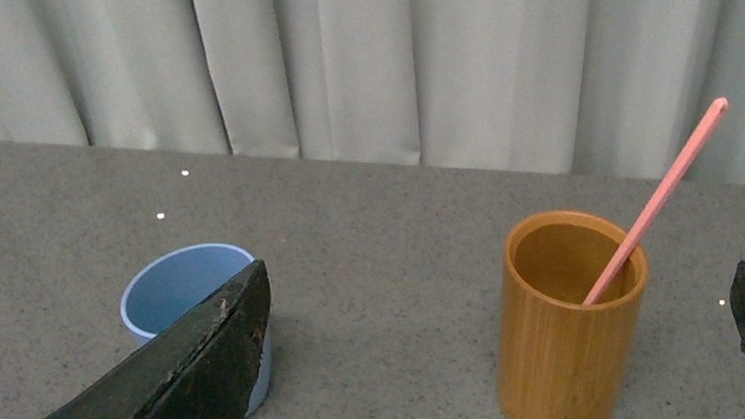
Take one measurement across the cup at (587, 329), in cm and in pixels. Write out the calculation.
Real size ~ 7.5 cm
Endpoints: (502, 326), (633, 332)
Apparent size = sqrt((633 - 502)**2 + (332 - 326)**2) = 131 px
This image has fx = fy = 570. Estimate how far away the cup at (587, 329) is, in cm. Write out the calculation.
Depth = focal length * real size / apparent size = 570 * 7.5 / 131 = 32.6 cm
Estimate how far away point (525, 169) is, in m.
0.627
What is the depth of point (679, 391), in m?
0.393
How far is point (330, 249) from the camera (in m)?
0.519
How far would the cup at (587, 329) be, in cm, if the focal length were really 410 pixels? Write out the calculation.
Depth = focal length * real size / apparent size = 410 * 7.5 / 131 = 23.5 cm
